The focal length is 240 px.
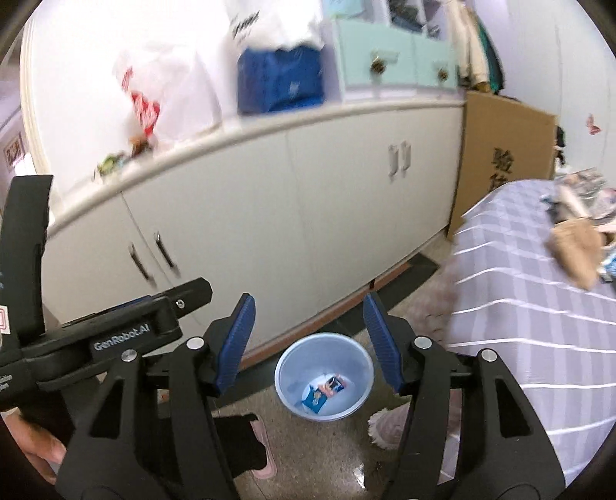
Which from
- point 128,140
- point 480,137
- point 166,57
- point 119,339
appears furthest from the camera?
point 480,137

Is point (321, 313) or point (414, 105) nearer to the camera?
point (414, 105)

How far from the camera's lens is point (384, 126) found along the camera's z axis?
24.76 inches

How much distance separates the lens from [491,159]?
0.788 m

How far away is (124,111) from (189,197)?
20.98 inches

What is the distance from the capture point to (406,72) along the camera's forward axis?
26.87 inches

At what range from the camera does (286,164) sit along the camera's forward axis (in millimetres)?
531

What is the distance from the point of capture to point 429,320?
304 millimetres

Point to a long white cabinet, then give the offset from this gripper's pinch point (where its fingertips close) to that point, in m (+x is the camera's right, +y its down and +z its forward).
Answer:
[270, 212], offset (-0.094, -0.095, 0.439)

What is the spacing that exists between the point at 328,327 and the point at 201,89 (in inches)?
36.81

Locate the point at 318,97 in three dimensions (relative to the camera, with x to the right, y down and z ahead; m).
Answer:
(0.030, -0.445, 0.672)

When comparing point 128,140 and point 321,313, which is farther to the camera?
point 321,313

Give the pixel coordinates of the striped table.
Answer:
(520, 308)

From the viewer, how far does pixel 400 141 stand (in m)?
0.691

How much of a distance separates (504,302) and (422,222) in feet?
3.140

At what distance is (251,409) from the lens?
0.655m

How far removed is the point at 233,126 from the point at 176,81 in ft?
0.667

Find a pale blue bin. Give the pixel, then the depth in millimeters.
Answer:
(293,369), 606 millimeters

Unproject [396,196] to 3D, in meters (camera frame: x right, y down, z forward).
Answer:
(0.317, -0.143, 0.809)

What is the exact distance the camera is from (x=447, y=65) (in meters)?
0.747
